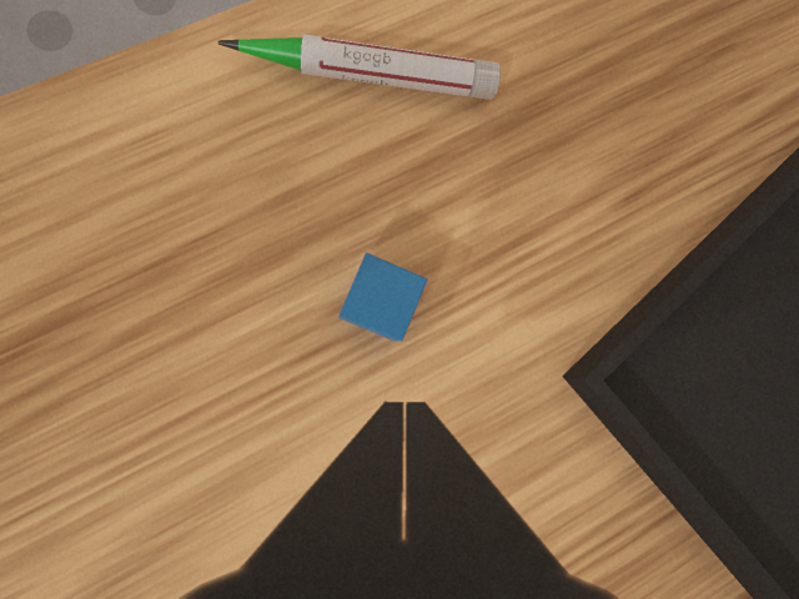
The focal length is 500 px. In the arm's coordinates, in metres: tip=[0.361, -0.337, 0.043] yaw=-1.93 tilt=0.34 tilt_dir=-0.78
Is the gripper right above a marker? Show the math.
Marker: at (377, 64)
Where the gripper would land: (385, 395)
Gap right in the picture: about -0.007 m
Gap up in the picture: about 0.147 m
Picture right, in the arm's axes = (cos(yaw), sin(yaw)) = (cos(-1.93), sin(-1.93)) = (-0.352, -0.936)
Picture up, in the arm's axes = (-sin(yaw), cos(yaw)) = (0.936, -0.352)
Move = gap right * picture right + gap up * picture up = -0.007 * (-0.352, -0.936) + 0.147 * (0.936, -0.352) = (0.140, -0.045) m
Target = tip + move = (0.361, -0.337) + (0.140, -0.045) = (0.501, -0.382) m
Distance to move = sqrt(0.140^2 + (-0.045)^2) = 0.147 m
Lined up (within 0.02 m)? 0.147 >= 0.02, so no
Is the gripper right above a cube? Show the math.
Cube: at (382, 298)
Where the gripper would land: (385, 395)
Gap right in the picture: about -0.004 m
Gap up in the picture: about 0.042 m
Picture right, in the arm's axes = (cos(yaw), sin(yaw)) = (cos(-1.93), sin(-1.93)) = (-0.352, -0.936)
Picture up, in the arm's axes = (-sin(yaw), cos(yaw)) = (0.936, -0.352)
Move = gap right * picture right + gap up * picture up = -0.004 * (-0.352, -0.936) + 0.042 * (0.936, -0.352) = (0.041, -0.011) m
Target = tip + move = (0.361, -0.337) + (0.041, -0.011) = (0.402, -0.348) m
Distance to move = sqrt(0.041^2 + (-0.011)^2) = 0.042 m
Lined up (within 0.02 m)? 0.042 >= 0.02, so no
